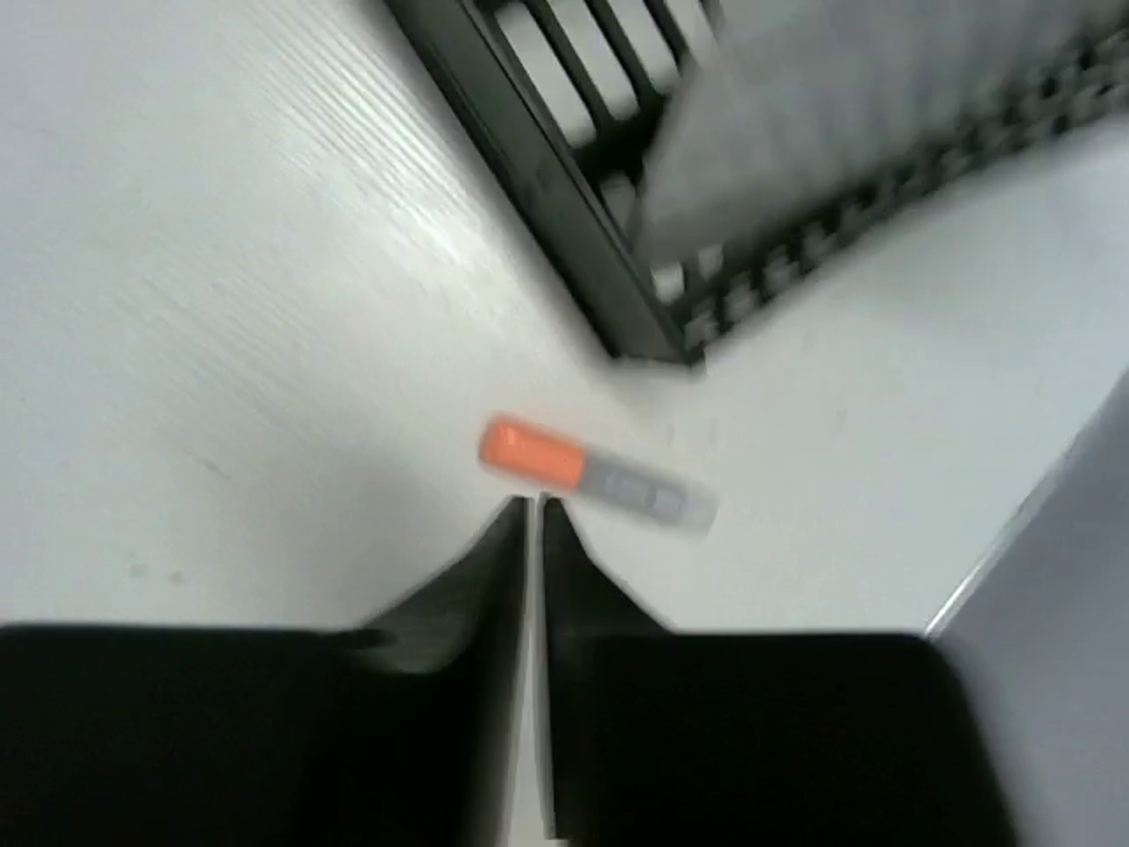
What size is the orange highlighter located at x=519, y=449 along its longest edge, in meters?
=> Somewhere around 0.122 m.
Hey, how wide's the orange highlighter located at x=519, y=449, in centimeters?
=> I'd put it at 2.0 cm.
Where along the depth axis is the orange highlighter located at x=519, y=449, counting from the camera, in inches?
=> Around 12.4 in.
